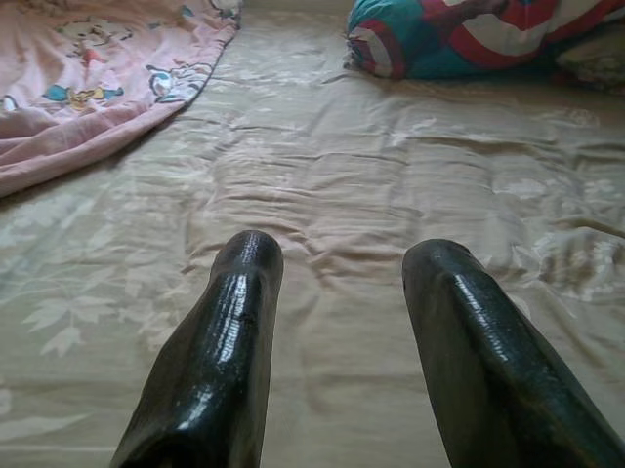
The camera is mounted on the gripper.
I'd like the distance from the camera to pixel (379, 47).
Approximately 84.5 cm.
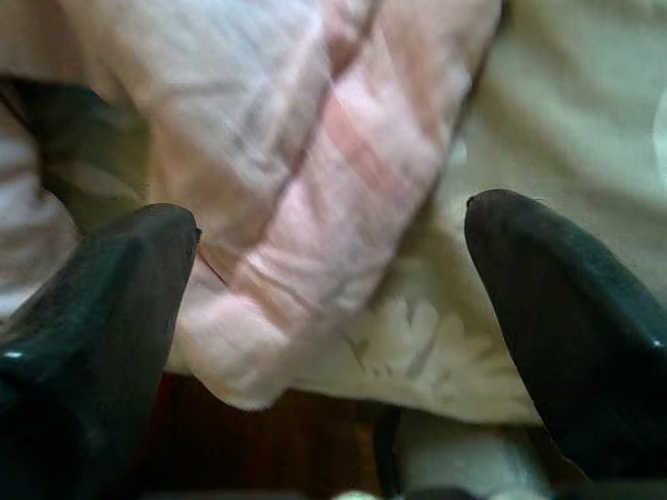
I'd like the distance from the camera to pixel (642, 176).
Approximately 13.4 cm.
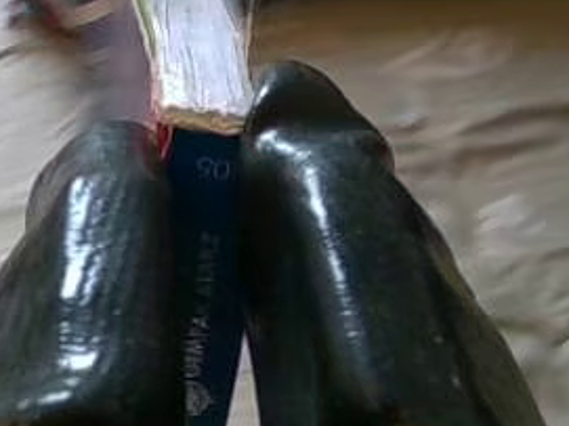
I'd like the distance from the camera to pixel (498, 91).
Approximately 84.6 cm.
